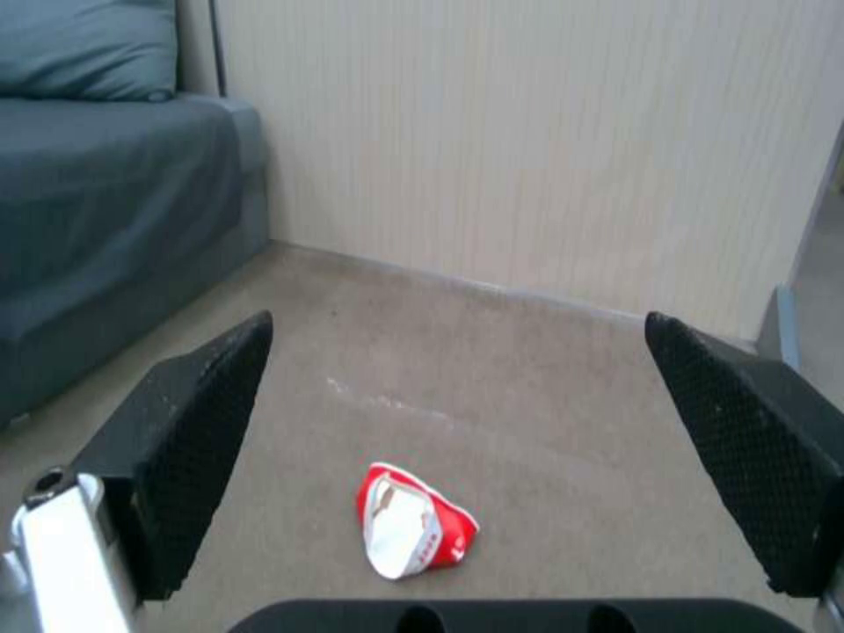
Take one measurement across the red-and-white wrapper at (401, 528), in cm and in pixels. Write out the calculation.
Physical span ≈ 14.5 cm
Edges: (356, 498), (455, 564)
Span in the image = sqrt((455 - 356)^2 + (564 - 498)^2) = 119 px
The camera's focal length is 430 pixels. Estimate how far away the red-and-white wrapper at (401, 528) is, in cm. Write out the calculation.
Depth = focal length * physical span / span in the image = 430 * 14.5 / 119 = 52.4 cm
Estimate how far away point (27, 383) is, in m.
0.680
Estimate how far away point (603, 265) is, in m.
1.001
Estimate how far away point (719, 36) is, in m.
0.784
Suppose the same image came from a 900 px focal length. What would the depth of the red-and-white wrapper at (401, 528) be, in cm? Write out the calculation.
Depth = focal length * physical span / span in the image = 900 * 14.5 / 119 = 109.7 cm
